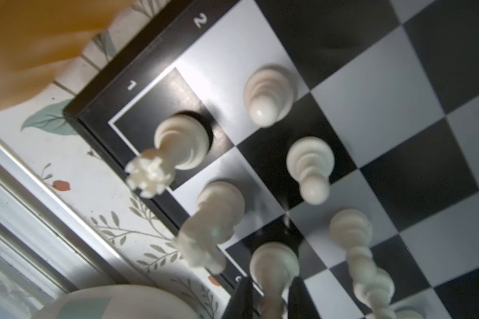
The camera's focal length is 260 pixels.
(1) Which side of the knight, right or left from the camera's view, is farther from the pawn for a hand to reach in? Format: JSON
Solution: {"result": "left"}
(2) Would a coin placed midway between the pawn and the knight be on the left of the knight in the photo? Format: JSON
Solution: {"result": "no"}
